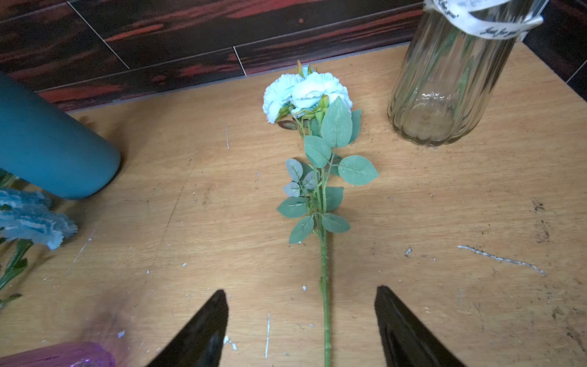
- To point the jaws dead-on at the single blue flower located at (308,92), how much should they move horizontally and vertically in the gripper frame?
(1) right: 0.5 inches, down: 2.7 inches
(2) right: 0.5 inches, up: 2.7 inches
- 2
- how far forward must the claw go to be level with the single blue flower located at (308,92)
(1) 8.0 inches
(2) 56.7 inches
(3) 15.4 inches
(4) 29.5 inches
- 1
